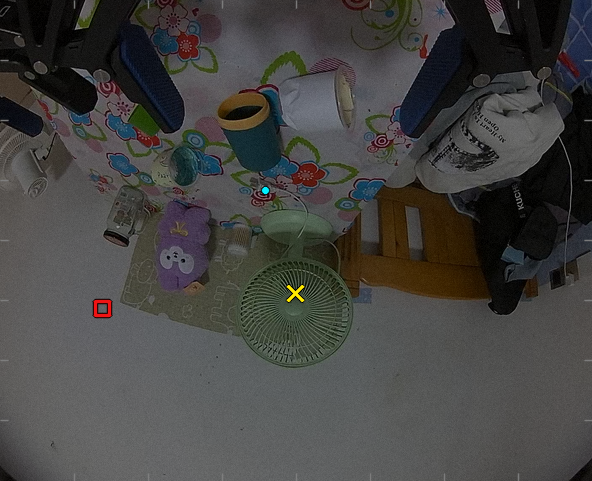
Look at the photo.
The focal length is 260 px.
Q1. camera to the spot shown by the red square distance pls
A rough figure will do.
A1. About 0.57 metres.

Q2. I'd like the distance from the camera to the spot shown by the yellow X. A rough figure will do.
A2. About 0.46 metres.

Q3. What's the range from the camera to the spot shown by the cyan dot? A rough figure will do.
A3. About 0.48 metres.

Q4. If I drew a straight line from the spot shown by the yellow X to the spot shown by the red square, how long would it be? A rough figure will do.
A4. About 0.56 metres.

